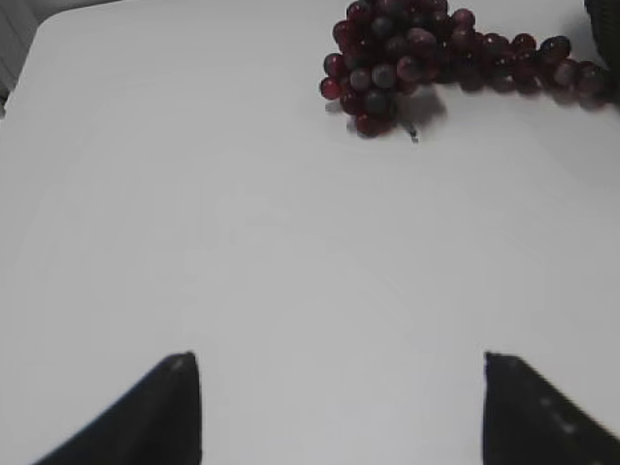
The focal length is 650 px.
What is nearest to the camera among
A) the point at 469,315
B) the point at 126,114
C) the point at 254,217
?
the point at 469,315

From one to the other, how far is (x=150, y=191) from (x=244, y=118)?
9.4 centimetres

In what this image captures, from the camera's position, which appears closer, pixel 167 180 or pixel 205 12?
pixel 167 180

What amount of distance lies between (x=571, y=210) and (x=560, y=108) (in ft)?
0.317

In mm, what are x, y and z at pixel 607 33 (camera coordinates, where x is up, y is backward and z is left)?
(135, -442, -202)

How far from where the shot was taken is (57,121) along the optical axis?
53.2 cm

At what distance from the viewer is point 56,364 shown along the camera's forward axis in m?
0.388

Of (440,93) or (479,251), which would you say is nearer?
(479,251)

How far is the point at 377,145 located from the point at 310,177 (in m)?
0.055

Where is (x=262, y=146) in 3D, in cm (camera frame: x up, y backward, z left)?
(6.3, -48.3, 3.5)

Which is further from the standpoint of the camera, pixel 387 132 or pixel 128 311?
pixel 387 132

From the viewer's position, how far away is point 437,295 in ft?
1.255

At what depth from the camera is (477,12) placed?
0.555m

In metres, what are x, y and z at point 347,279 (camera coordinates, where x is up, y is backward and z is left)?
(-0.029, -0.398, -0.023)

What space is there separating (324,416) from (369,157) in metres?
0.193

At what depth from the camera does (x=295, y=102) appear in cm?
50.9

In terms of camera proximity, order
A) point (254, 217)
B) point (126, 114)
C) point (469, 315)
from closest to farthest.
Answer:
point (469, 315), point (254, 217), point (126, 114)

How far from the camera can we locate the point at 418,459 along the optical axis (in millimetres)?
326

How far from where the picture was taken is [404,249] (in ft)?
1.335

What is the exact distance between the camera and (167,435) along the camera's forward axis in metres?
0.100

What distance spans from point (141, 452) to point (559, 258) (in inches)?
13.53

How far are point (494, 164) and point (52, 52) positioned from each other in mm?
407

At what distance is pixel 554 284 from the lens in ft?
1.235
